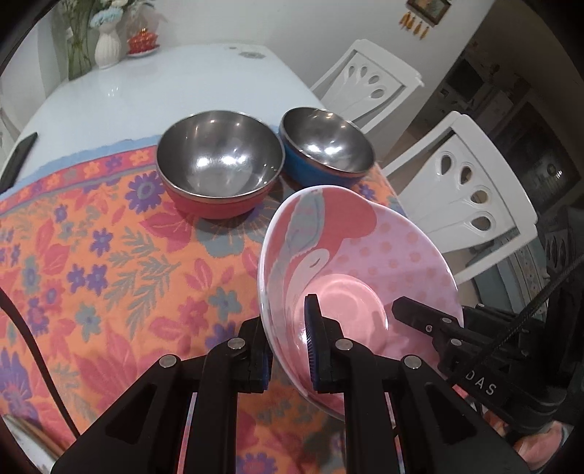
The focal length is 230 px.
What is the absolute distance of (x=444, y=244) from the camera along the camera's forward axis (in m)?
0.46

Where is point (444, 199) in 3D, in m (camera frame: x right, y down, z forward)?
(0.381, -0.109, 0.452)

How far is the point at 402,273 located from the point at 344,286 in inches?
1.91

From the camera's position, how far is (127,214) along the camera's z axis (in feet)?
0.62

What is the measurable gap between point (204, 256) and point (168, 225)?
5.1cm

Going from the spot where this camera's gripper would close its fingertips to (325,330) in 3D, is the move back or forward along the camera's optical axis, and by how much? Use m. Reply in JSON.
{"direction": "back", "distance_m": 0.040}

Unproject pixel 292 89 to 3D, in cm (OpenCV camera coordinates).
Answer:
(0.7, -35.6, 42.8)

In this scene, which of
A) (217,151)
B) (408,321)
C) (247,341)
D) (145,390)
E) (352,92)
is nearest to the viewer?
(145,390)

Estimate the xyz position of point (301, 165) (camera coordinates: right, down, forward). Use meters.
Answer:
(0.012, -0.079, 0.217)

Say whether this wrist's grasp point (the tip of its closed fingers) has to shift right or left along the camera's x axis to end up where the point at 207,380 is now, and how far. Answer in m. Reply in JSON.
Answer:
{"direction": "left", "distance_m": 0.026}

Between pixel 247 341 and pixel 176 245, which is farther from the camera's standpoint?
pixel 176 245

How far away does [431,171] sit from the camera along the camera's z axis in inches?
18.55

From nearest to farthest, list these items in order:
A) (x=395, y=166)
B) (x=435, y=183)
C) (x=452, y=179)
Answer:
(x=452, y=179) → (x=435, y=183) → (x=395, y=166)

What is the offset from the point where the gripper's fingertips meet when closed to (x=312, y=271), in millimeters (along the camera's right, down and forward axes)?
(17, -15, 31)

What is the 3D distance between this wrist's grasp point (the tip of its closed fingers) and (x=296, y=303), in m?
0.03

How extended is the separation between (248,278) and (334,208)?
4.18 inches

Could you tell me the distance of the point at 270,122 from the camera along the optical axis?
331mm

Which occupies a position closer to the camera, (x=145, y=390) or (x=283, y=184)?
(x=145, y=390)

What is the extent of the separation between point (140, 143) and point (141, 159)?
0.130 feet

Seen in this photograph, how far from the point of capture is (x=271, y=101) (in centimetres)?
37.0

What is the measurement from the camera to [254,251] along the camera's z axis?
0.701ft

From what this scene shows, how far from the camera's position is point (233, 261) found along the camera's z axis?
0.20 m

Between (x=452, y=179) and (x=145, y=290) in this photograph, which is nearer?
(x=145, y=290)

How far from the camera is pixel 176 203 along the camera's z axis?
17.7 centimetres

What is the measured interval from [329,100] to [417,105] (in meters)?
0.89

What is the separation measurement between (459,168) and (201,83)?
0.62 metres

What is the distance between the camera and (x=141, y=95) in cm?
29.8
